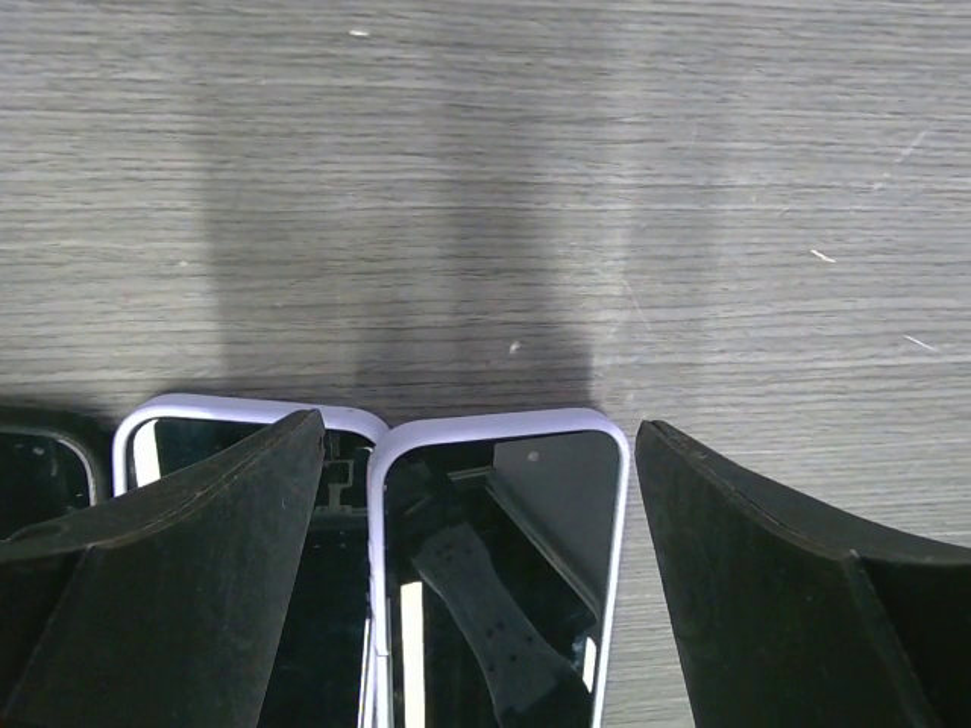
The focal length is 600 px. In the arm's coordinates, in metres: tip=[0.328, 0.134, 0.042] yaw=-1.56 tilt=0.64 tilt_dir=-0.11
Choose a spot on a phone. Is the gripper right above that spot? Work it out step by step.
Phone: pixel (496, 508)
Where the gripper would land: (472, 411)
Gap right in the image: about 0.008 m
Gap up in the image: about -0.029 m
Image right, in the arm's axes = (cos(yaw), sin(yaw)) = (cos(-1.56), sin(-1.56)) = (0.011, -1.000)
Image up, in the arm's axes = (-sin(yaw), cos(yaw)) = (1.000, 0.011)
Move = gap right * image right + gap up * image up = 0.008 * (0.011, -1.000) + (-0.029) * (1.000, 0.011) = (-0.029, -0.008) m
Target = tip + move = (0.328, 0.134) + (-0.029, -0.008) = (0.299, 0.126) m
Length of the move = sqrt((-0.029)^2 + (-0.008)^2) = 0.030 m
Lined up (within 0.02 m)? 0.030 >= 0.02, so no
